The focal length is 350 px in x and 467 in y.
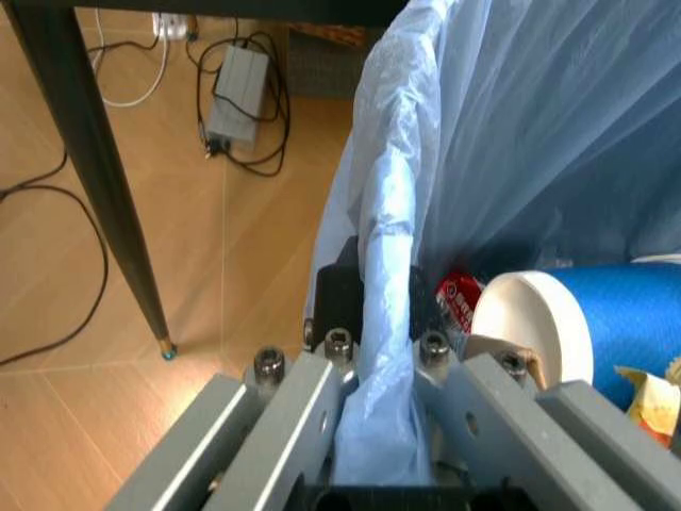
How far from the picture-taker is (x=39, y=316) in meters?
0.736

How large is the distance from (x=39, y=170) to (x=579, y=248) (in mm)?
1078

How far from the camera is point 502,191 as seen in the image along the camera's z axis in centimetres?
23.4

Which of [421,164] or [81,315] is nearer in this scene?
[421,164]

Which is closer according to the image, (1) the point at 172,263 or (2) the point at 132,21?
(1) the point at 172,263

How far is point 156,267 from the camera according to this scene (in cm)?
81.6

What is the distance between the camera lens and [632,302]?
165 millimetres

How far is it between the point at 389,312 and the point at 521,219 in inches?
7.72

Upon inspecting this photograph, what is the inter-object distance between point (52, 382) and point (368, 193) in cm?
86.8

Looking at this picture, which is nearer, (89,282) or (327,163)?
(89,282)

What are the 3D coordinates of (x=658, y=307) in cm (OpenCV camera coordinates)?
(15.4, 1.7, 16.8)

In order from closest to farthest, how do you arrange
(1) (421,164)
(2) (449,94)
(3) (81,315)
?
(1) (421,164), (2) (449,94), (3) (81,315)

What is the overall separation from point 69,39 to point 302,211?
672 millimetres

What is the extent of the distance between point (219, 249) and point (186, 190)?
15.3cm

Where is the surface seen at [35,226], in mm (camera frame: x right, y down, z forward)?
(-701, -57, 788)

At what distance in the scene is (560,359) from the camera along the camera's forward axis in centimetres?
14.7

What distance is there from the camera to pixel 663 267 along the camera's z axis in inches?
7.64

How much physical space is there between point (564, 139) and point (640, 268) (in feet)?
0.219

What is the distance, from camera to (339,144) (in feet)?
3.313

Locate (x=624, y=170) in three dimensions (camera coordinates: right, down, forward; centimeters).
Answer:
(17.3, -4.1, 21.2)

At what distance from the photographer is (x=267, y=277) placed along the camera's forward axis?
85.9cm

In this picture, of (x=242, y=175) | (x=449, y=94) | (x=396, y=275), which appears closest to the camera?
(x=396, y=275)

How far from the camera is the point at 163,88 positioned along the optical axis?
0.964 m
